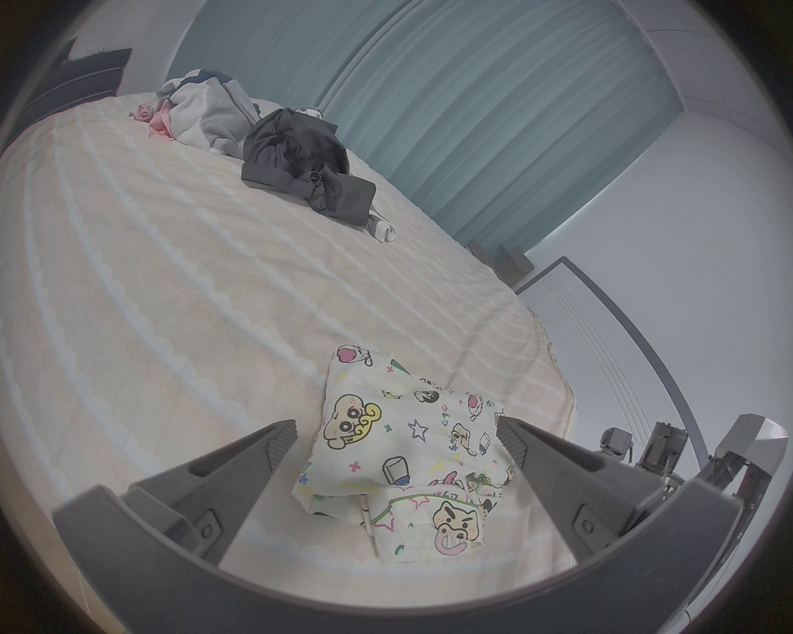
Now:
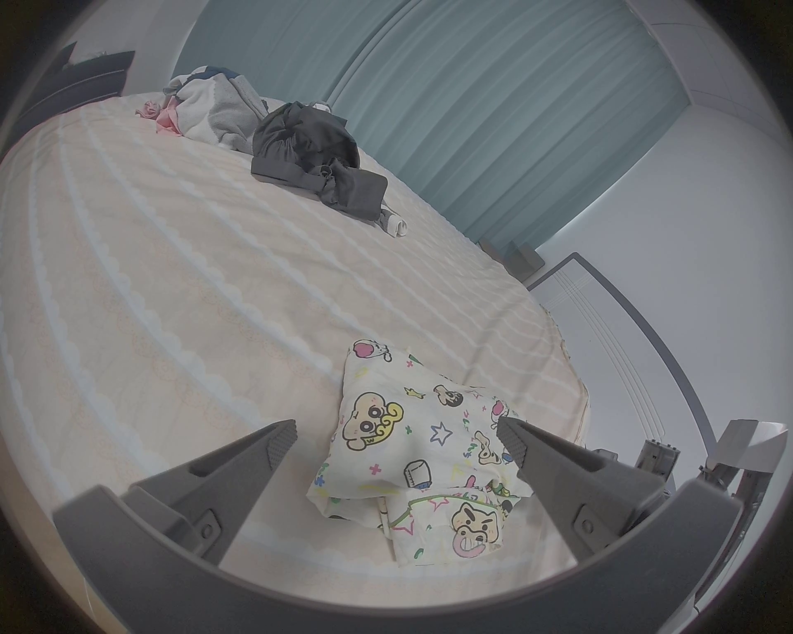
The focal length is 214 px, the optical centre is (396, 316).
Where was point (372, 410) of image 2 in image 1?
[351, 411]
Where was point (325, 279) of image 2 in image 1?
[312, 285]
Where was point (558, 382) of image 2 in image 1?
[543, 384]
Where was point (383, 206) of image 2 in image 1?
[371, 211]
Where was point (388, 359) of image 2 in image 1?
[369, 364]
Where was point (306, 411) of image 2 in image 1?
[292, 413]
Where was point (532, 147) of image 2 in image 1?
[523, 152]
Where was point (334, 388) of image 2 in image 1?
[319, 392]
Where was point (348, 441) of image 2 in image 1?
[329, 440]
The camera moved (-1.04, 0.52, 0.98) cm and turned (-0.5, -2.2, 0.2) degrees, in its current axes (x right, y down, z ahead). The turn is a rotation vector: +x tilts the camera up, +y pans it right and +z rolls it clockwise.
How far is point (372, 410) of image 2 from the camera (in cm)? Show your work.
Match in image 1: (351, 411)
Lens distortion: small
With the camera's turn undone = (351, 411) rotated by (0.5, 2.2, -0.2) degrees = (360, 408)
Parallax in x = 360 - 372 = -12 px
Pixels from centre = 360 - 396 = -36 px
Depth = (focal length * move right - pixels from centre * move ahead) / parallax = (214 * (-1.04) - (-36) * 0.98) / (-12) = (-222.56 - (-35.28)) / (-12) = -187.28 / (-12) = 15.6 cm
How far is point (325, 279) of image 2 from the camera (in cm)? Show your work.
Match in image 1: (312, 285)
Lens distortion: small
With the camera's turn undone = (312, 285) rotated by (0.5, 2.2, -0.2) degrees = (321, 284)
Parallax in y = 284 - 279 = 5 px, too small to triangulate
Depth by eye ≈ 27.8 cm
